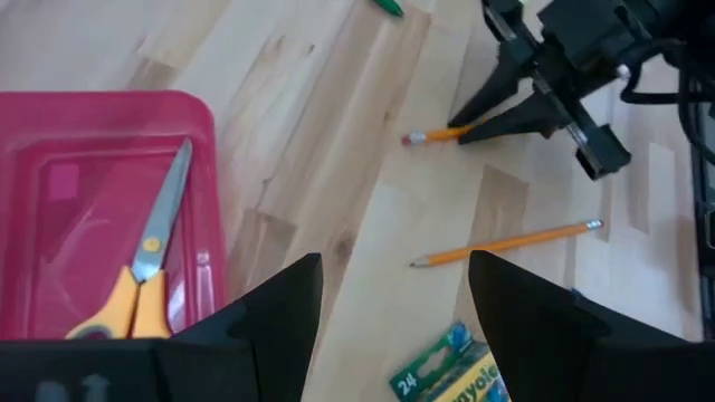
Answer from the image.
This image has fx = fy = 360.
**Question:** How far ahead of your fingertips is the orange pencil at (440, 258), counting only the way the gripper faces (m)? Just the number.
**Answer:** 0.155

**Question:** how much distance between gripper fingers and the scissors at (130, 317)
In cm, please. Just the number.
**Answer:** 18.7

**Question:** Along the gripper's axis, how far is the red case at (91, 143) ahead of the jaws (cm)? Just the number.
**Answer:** 14.8

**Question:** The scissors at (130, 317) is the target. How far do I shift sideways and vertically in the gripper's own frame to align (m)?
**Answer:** 0.148 to the left, 0.081 down

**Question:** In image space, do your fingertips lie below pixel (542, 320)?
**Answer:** no

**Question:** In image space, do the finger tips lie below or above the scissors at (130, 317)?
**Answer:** above

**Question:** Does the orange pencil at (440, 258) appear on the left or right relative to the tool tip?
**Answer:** right

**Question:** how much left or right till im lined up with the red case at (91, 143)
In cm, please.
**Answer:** 19.6 to the left

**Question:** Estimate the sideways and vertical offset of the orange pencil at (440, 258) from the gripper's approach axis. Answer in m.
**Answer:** 0.051 to the right, 0.080 down

